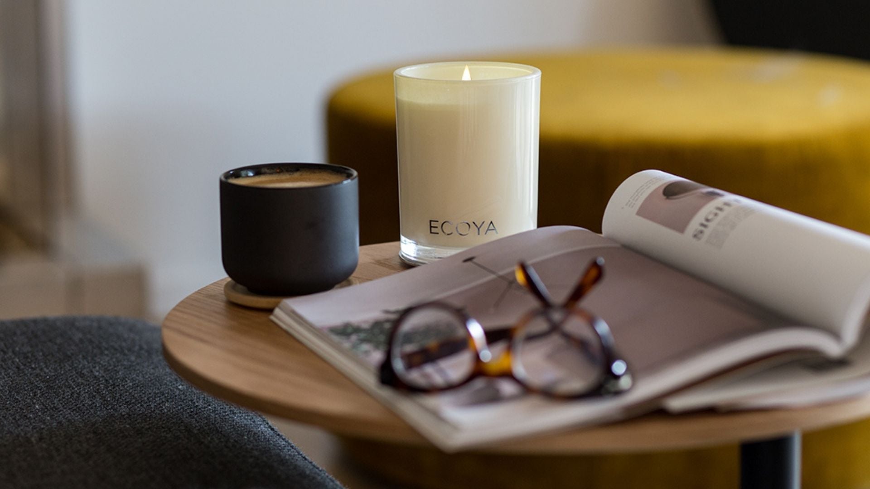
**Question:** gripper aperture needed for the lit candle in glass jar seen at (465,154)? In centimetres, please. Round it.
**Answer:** Something like 9 cm.

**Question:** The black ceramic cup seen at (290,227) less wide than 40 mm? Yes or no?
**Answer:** No.

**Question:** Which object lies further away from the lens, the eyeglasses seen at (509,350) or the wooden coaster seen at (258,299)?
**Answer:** The wooden coaster lies farther out.

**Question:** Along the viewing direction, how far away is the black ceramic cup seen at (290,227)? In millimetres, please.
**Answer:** Roughly 970 mm from the viewpoint.

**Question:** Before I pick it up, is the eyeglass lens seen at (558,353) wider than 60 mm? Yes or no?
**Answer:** No.

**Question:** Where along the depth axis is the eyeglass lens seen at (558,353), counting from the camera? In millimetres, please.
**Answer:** Approximately 845 mm.

